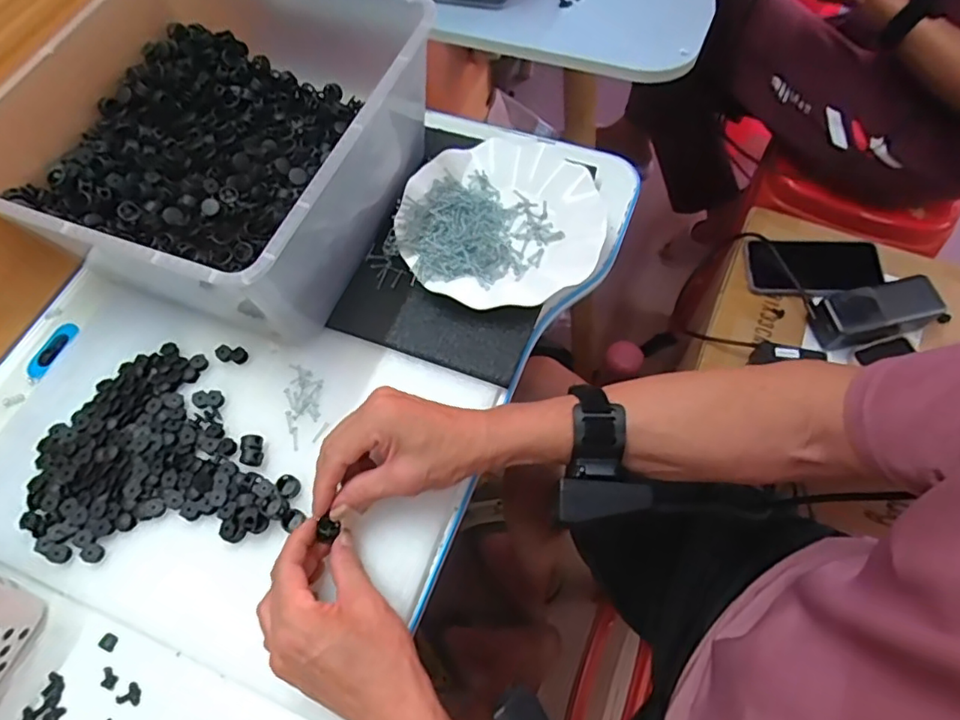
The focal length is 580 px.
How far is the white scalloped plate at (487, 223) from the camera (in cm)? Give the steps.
Edge pixels: (393, 225), (607, 225)
Real size ≈ 19.4 cm
Size in the image = 607 - 393 = 214 px
Distance from the camera = focal length × real size / size in the image = 580 × 19.4 / 214 = 52.6 cm
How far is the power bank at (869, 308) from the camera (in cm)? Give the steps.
Edge pixels: (810, 326), (942, 299)
Real size ≈ 15.9 cm
Size in the image = √((942 - 810)² + (326 - 299)²) = 135 px
Distance from the camera = focal length × real size / size in the image = 580 × 15.9 / 135 = 68.3 cm
